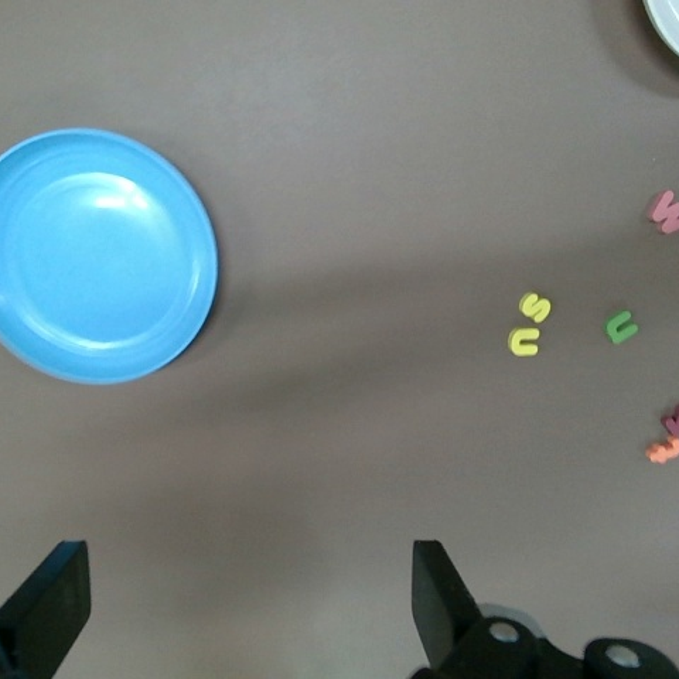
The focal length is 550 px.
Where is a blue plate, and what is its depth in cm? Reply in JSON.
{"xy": [89, 246], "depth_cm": 44.0}
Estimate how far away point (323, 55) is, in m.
0.411
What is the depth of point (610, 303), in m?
0.474
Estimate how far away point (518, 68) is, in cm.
41.8
